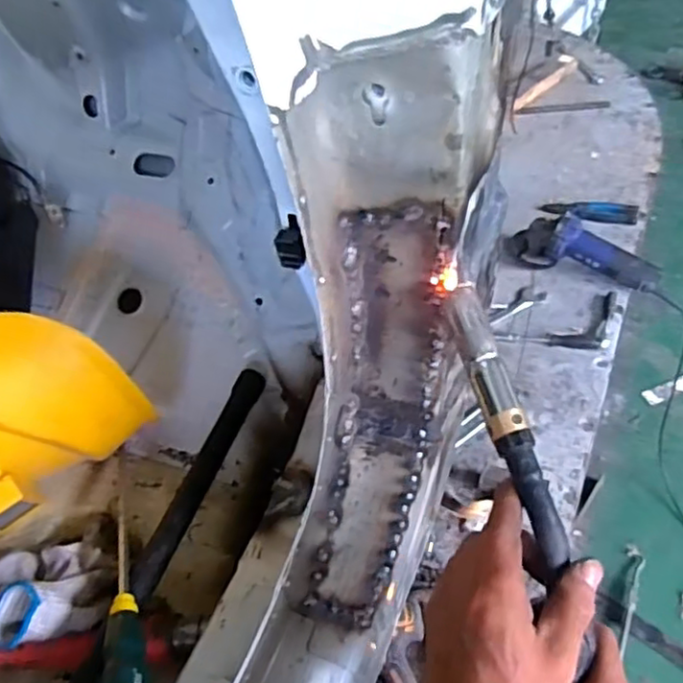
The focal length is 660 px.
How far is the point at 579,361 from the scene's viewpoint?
1.218 metres

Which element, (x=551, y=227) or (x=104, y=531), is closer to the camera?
(x=104, y=531)

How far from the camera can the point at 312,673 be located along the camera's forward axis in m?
0.446

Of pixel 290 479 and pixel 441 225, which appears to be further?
pixel 290 479

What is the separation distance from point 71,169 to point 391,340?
608mm

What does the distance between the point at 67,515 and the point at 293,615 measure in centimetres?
32.3

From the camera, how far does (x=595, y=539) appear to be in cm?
152.7

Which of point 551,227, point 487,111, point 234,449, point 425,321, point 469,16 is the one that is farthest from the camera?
point 551,227

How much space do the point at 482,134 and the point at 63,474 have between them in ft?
1.782

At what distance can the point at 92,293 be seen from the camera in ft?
2.767

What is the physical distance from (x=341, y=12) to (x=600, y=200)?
53.73 inches

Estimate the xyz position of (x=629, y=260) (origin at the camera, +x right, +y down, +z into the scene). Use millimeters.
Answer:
(549, -140, 1289)

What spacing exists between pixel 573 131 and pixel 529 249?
497 millimetres

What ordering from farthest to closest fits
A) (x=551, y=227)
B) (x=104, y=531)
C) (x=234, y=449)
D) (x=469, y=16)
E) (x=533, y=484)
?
(x=551, y=227) > (x=234, y=449) > (x=104, y=531) > (x=533, y=484) > (x=469, y=16)

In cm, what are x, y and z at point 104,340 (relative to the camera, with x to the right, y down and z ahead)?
(-28.1, 0.6, 80.1)

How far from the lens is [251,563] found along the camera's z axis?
0.505 meters

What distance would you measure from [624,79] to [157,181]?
4.996ft

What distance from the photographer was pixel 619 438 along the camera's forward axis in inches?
67.35

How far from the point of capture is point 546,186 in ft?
5.287

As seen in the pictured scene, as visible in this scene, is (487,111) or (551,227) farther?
(551,227)

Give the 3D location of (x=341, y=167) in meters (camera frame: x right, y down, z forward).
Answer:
(0.000, -0.094, 0.400)

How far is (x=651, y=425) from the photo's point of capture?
1705mm

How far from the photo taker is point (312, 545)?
18.79 inches
